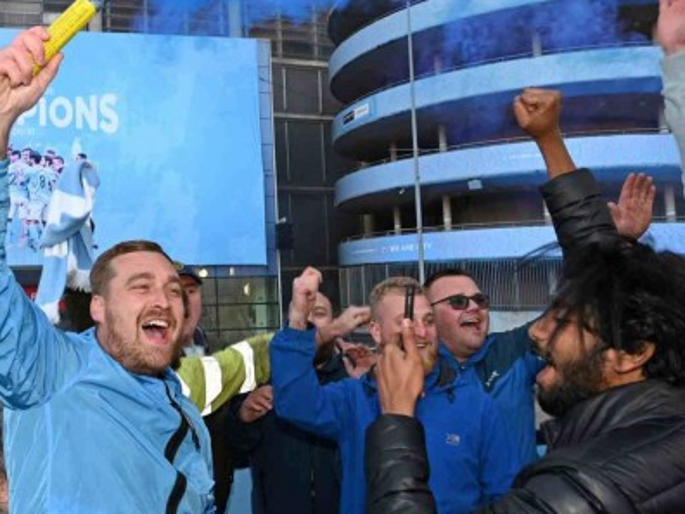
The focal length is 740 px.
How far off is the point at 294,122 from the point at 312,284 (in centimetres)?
3089

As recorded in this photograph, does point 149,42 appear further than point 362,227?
No

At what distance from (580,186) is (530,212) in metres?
29.0

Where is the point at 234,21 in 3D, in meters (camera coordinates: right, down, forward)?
(-4.09, -8.87, 27.72)

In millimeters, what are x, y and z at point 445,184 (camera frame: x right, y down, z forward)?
(4070, -2891, 29612)

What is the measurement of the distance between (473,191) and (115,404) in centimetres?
2955

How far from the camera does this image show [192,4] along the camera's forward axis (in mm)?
28391

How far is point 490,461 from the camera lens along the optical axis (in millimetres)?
2841

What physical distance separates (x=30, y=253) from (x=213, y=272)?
6947 mm

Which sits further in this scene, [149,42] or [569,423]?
[149,42]

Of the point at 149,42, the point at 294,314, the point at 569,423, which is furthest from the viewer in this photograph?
the point at 149,42

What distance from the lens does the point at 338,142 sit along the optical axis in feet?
107

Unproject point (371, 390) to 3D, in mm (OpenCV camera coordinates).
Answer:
(112, 531, 2974)

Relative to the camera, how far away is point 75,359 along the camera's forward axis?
1949mm

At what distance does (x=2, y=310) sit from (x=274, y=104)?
32029 millimetres

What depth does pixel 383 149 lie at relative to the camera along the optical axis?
114 ft

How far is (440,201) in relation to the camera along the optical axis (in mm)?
32219

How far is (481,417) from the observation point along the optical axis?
9.43 ft

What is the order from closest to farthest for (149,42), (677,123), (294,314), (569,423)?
(569,423)
(677,123)
(294,314)
(149,42)

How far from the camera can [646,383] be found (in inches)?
62.7

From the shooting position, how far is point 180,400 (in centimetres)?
213

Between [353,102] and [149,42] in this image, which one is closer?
[149,42]

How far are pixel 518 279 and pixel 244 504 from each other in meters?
22.9
